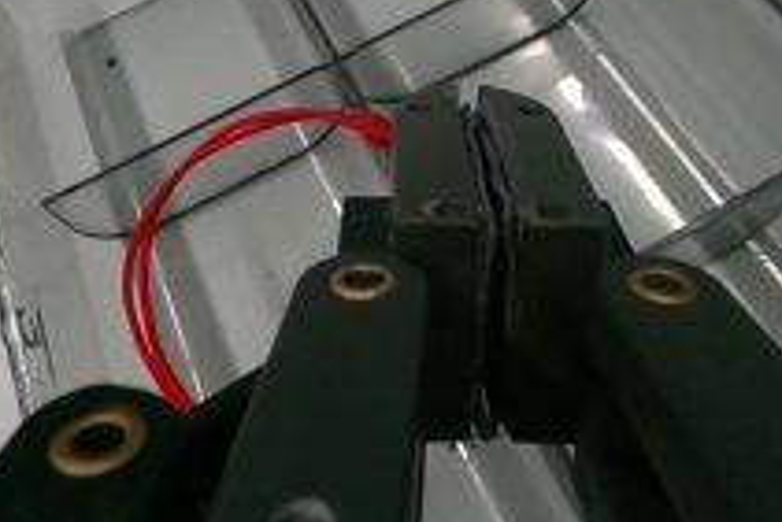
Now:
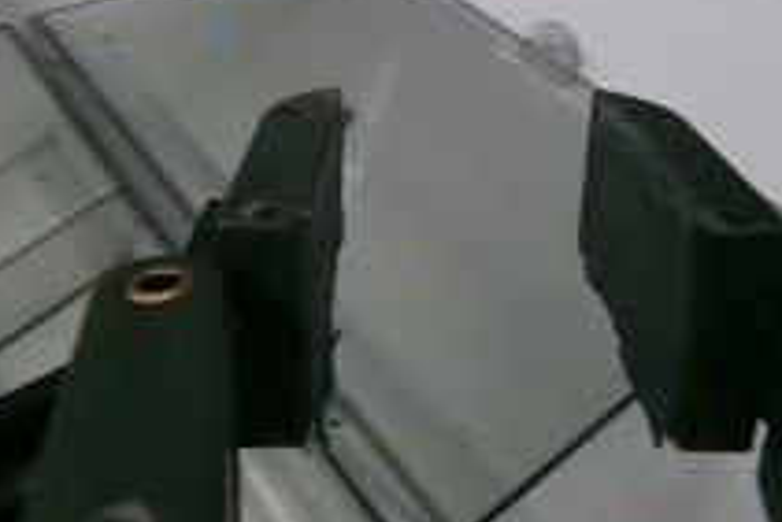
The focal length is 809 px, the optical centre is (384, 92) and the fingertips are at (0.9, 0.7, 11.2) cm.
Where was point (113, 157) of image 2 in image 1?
out of view
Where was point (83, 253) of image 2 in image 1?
[521, 9]
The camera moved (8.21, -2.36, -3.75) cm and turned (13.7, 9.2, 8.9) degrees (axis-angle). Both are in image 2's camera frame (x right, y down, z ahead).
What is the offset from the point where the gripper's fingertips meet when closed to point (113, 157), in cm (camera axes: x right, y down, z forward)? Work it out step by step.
Match in image 1: out of view, so can't triangulate
Depth ≈ 18.5 cm
Right of the camera = (x - centre x) · depth / focal length = (113 - 384) · 18.5 / 809 = -6.2 cm
Down from the camera = (y - centre y) · depth / focal length = (157 - 92) · 18.5 / 809 = 1.5 cm
From the fingertips = (right, down, depth) - fingertips = (-6.2, 1.5, 18.5) - (0.9, 0.7, 11.2) = (-7.1, 0.8, 7.3) cm
Between the fingers? no
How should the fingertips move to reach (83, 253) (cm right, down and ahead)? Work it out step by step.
Match in image 1: (521, 9)
Lens distortion: small
Corrected for the turn = (521, 9) rotated by (-13.7, -9.2, -8.9) degrees = (391, 193)
Parallax in x = 391 - 83 = 308 px
Pixels from centre = 391 - 384 = 7 px
Depth = (focal length · move right - pixels from centre · move ahead) / parallax = (809 · 8.21 - 7 · (-3.75)) / 308 = (6641.89 - (-26.25)) / 308 = 6668.14 / 308 = 21.6 cm
Right of the camera = (x - centre x) · depth / focal length = (83 - 384) · 21.6 / 809 = -8.0 cm
Down from the camera = (y - centre y) · depth / focal length = (253 - 92) · 21.6 / 809 = 4.3 cm
From the fingertips = (right, down, depth) - fingertips = (-8.0, 4.3, 21.6) - (0.9, 0.7, 11.2) = (-8.9, 3.6, 10.4) cm
Between the fingers? no
